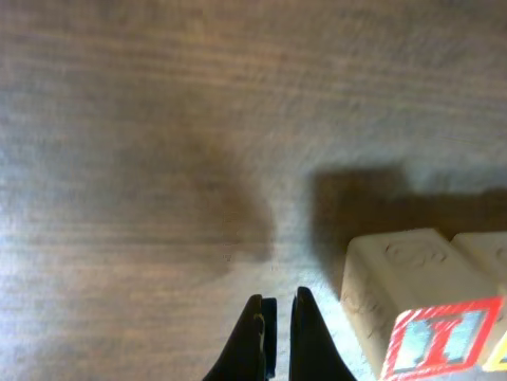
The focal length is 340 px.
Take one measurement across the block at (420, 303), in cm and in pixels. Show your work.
True size ≈ 4.3 cm
Opposite edges: (346, 312), (497, 294)
Size in pixels = √((497 − 346)² + (312 − 294)²) = 152 px
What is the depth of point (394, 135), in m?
0.093
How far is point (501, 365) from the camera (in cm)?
10.2
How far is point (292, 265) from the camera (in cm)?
10.8
